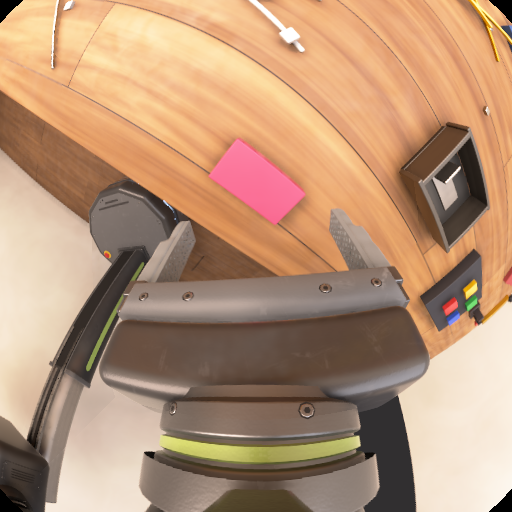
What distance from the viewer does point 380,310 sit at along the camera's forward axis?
0.059 metres

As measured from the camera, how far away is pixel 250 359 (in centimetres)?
5.2

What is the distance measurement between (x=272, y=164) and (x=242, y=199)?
5.3 cm

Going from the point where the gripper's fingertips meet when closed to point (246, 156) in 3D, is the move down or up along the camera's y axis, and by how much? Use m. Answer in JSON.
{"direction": "up", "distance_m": 0.080}

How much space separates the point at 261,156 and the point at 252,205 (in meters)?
0.059

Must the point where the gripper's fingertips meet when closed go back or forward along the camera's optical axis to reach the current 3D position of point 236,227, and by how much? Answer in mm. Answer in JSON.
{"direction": "forward", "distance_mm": 120}

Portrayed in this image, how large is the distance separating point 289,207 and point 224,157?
0.094m

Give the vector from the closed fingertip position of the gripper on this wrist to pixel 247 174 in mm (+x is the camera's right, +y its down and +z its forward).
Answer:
(-13, -64, 54)

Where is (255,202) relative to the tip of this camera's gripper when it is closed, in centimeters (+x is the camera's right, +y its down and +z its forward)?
(-0.4, -3.7, 7.4)

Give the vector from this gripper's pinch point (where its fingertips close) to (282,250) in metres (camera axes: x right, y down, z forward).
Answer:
(0.035, 0.017, 0.141)

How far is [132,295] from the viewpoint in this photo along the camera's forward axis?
0.077m

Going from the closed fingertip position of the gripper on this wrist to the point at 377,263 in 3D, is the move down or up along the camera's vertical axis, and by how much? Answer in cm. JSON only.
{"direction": "down", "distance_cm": 2.9}

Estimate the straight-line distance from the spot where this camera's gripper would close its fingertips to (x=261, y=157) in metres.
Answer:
0.090

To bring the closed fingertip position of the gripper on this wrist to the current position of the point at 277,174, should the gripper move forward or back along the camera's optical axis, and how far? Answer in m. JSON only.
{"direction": "forward", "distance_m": 0.053}

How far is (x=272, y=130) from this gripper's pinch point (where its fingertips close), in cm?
12.4

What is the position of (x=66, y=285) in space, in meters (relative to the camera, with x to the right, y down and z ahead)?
(-1.020, 0.159, 0.787)

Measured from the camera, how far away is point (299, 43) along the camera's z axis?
137 mm

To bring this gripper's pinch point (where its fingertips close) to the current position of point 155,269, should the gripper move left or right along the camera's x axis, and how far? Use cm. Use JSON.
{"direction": "left", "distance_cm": 6.1}

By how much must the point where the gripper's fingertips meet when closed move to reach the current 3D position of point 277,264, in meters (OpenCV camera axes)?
(0.030, 0.038, 0.157)

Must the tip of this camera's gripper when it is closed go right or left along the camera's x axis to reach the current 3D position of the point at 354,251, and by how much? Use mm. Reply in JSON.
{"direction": "right", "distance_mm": 54}
